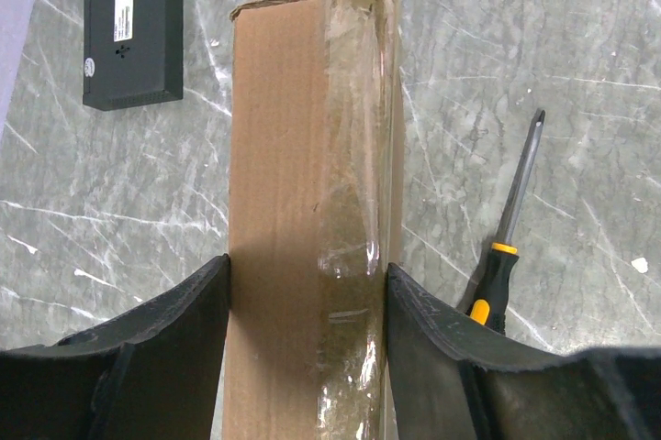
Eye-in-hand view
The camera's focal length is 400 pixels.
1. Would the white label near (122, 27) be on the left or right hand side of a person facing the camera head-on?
Right.
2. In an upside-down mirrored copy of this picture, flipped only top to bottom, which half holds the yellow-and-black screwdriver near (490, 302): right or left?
Right.
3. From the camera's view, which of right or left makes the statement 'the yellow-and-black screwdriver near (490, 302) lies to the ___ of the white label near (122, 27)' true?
Right.
